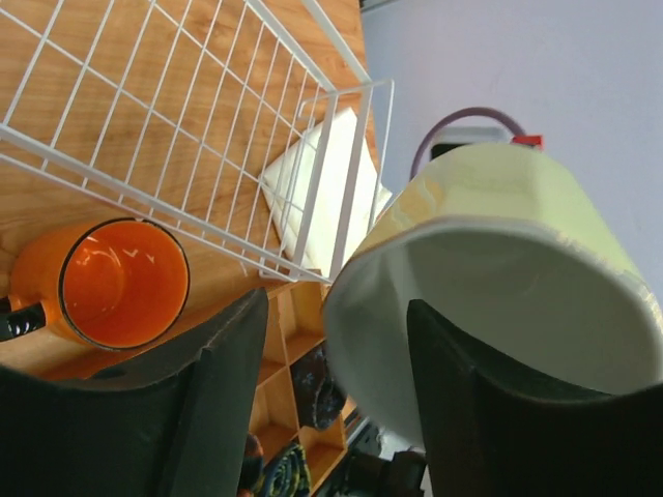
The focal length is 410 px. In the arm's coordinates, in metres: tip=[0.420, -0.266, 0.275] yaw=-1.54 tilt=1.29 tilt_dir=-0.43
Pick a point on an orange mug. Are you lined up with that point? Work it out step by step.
Orange mug: at (107, 284)
Spot straight below the gripper: (335, 302)
Gap right in the picture ≈ 0.044 m (measured in the arm's xy plane; from this camera angle, the point appears left of the landing spot)
Gap up in the picture ≈ 0.017 m
Picture right, in the arm's axes = (cos(yaw), sin(yaw)) = (cos(-1.54), sin(-1.54)) = (0.031, -1.000)
Picture up, in the arm's axes = (-sin(yaw), cos(yaw)) = (1.000, 0.031)
Move = gap right · picture right + gap up · picture up = 0.044 · (0.031, -1.000) + 0.017 · (1.000, 0.031) = (0.018, -0.043) m
Goal = tip + move = (0.420, -0.266) + (0.018, -0.043) = (0.438, -0.309) m
Length of the move = √(0.018² + (-0.043)²) = 0.047 m
Lined up (within 0.02 m)? 0.047 ≥ 0.02, so no
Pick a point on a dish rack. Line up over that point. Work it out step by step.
Dish rack: at (182, 103)
Spot straight below the gripper: (335, 302)
Gap right in the picture ≈ 0.096 m (measured in the arm's xy plane; from this camera angle, the point appears left of the landing spot)
Gap up in the picture ≈ 0.201 m
Picture right, in the arm's axes = (cos(yaw), sin(yaw)) = (cos(-1.54), sin(-1.54)) = (0.031, -1.000)
Picture up, in the arm's axes = (-sin(yaw), cos(yaw)) = (1.000, 0.031)
Move = gap right · picture right + gap up · picture up = 0.096 · (0.031, -1.000) + 0.201 · (1.000, 0.031) = (0.204, -0.090) m
Goal = tip + move = (0.420, -0.266) + (0.204, -0.090) = (0.624, -0.356) m
Length of the move = √(0.204² + (-0.090)²) = 0.223 m
Lined up already (within 0.02 m)? 0.223 ≥ 0.02, so no
